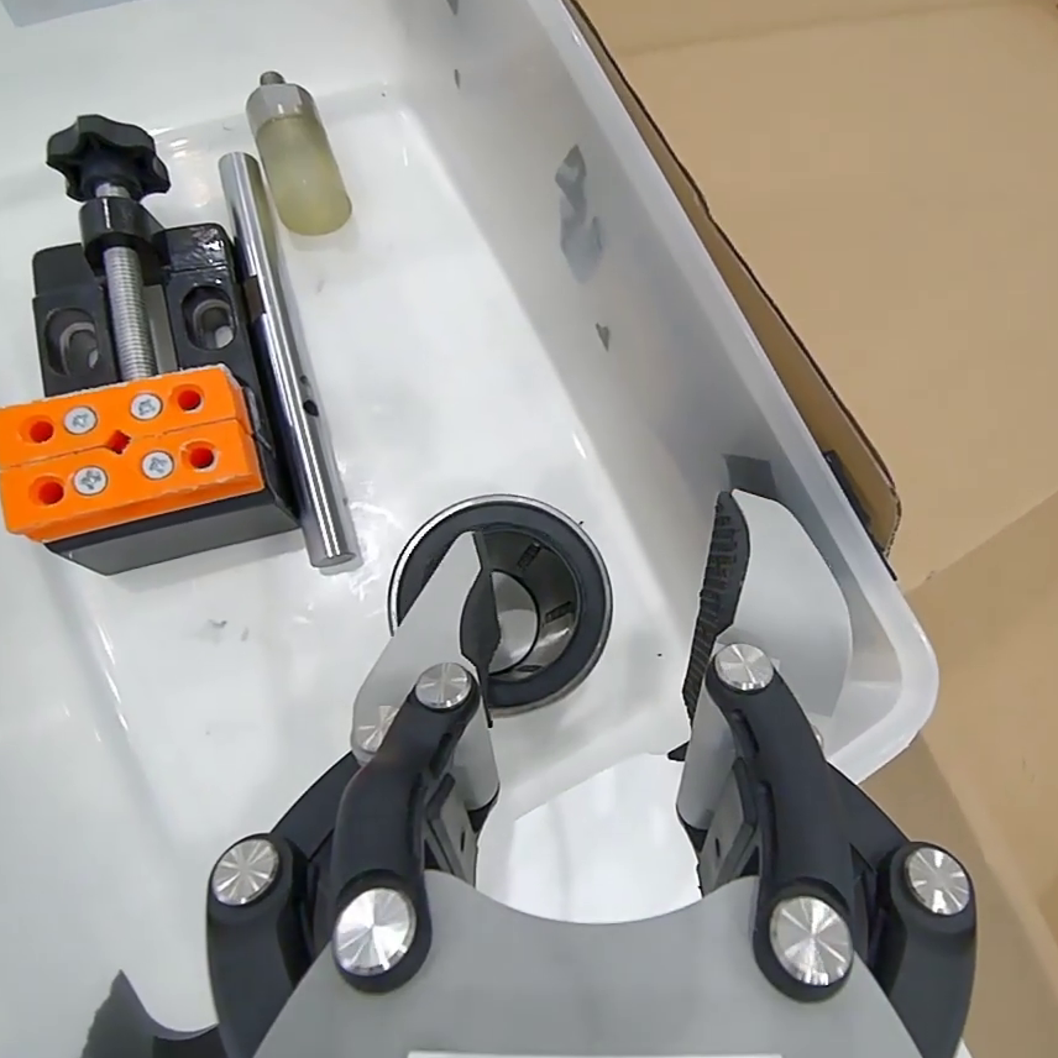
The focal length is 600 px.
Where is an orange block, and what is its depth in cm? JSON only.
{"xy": [203, 464], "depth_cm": 15.5}
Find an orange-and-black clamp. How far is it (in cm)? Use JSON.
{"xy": [137, 464], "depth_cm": 14.5}
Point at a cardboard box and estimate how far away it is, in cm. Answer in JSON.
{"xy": [1022, 195], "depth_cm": 23.6}
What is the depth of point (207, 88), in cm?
21.5
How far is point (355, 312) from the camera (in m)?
0.213
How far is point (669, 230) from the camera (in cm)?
14.6
